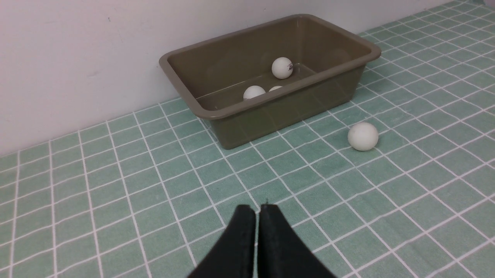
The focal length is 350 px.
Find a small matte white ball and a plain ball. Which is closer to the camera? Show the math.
Small matte white ball: at (363, 132), depth ≈ 47.8 cm
Plain ball: at (251, 90), depth ≈ 58.8 cm
Comparison: 47.8 < 58.8
Answer: small matte white ball
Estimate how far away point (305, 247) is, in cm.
8.7
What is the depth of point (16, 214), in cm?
47.9
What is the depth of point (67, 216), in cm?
46.6
